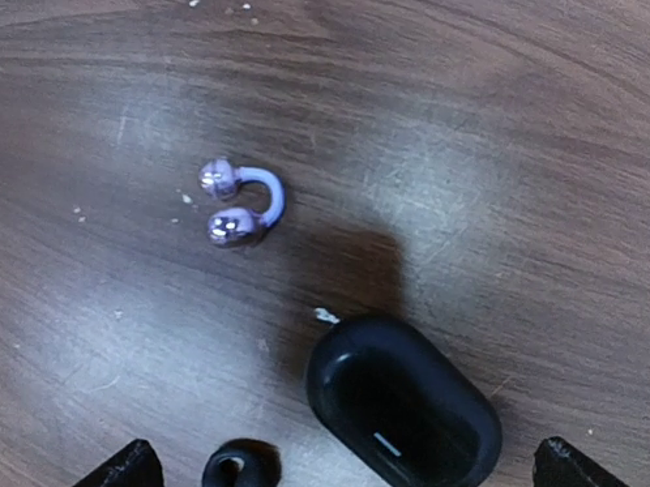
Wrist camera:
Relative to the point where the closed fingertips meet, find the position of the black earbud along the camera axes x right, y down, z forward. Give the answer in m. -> (-0.034, 0.024, 0.039)
